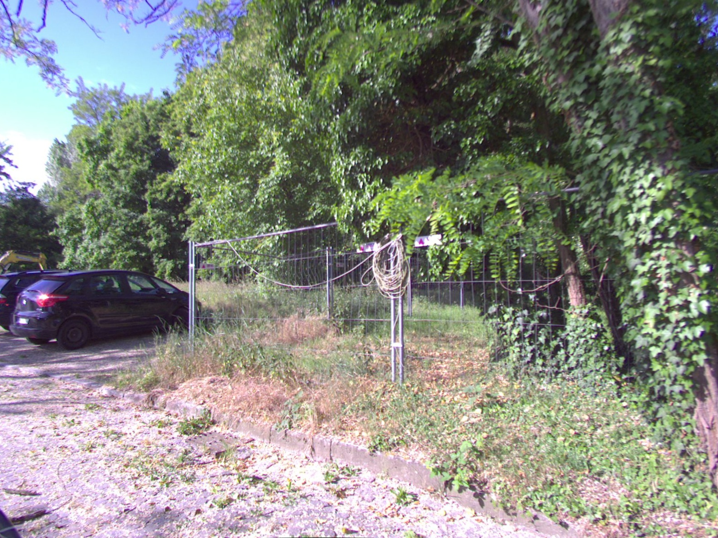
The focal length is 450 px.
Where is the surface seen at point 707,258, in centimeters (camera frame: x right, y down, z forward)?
(163, -5, 224)

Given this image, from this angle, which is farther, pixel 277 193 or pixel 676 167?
pixel 277 193

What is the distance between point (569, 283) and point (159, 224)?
110 feet

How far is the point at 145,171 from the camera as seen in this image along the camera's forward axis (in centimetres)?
2909

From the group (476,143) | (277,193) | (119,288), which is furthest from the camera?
(277,193)

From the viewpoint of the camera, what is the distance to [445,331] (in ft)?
31.9

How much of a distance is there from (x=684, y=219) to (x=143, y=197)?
112ft

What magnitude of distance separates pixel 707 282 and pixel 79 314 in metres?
10.2

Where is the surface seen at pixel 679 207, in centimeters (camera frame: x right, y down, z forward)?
(150, -28, 224)

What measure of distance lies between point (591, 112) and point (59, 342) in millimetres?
9924

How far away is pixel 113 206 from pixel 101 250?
334 cm

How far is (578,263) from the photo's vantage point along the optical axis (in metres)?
4.24

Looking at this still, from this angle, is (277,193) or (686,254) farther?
(277,193)

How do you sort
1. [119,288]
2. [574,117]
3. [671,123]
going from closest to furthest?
[671,123] < [574,117] < [119,288]

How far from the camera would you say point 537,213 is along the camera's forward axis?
276 centimetres

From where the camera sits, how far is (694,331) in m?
2.33

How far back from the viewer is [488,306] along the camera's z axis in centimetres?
471

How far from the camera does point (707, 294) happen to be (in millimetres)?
2272

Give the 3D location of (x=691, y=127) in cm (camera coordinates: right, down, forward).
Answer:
(152, -63, 218)

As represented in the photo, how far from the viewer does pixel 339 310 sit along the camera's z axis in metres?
9.40

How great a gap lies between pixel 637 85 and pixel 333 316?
24.9 feet

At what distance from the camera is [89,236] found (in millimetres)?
33101

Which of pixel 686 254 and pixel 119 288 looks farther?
pixel 119 288
